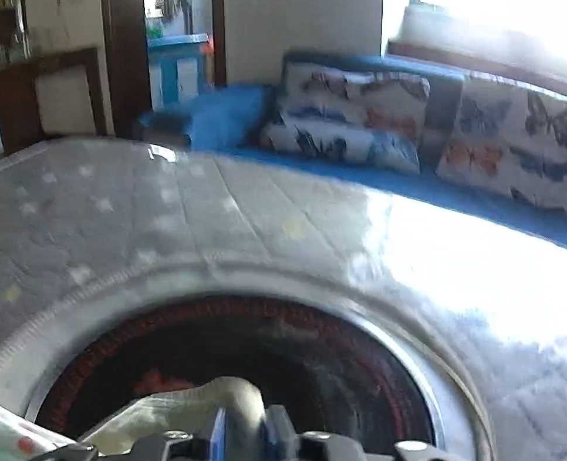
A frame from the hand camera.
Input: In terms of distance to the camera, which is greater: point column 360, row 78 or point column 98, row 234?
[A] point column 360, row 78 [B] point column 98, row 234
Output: A
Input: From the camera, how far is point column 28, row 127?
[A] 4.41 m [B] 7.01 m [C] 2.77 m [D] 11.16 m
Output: C
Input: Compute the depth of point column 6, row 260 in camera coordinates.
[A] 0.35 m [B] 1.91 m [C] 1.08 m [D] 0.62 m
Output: A
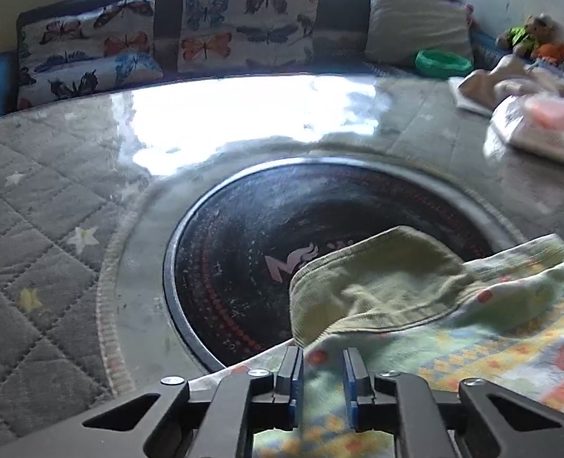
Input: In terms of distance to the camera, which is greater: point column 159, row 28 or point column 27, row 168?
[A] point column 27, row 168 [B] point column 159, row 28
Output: B
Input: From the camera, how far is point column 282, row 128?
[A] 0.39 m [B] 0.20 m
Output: A
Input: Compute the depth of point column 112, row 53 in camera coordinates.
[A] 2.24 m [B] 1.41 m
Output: B
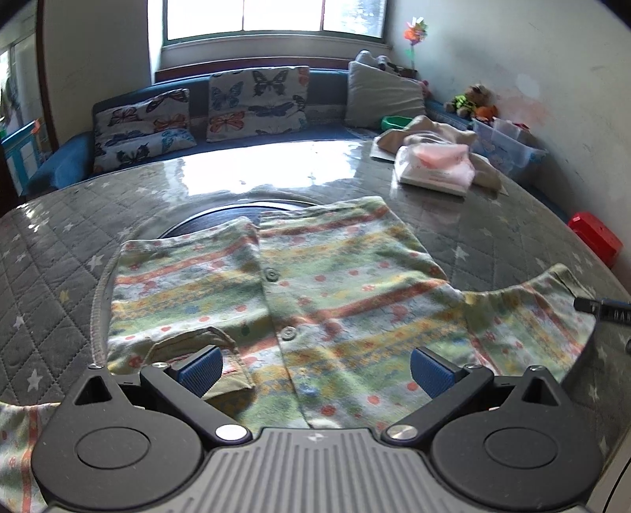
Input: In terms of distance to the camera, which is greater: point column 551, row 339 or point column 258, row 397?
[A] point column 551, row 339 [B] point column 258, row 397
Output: A
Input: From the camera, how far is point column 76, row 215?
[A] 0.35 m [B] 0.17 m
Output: A
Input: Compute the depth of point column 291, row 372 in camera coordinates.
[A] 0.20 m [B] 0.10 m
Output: A
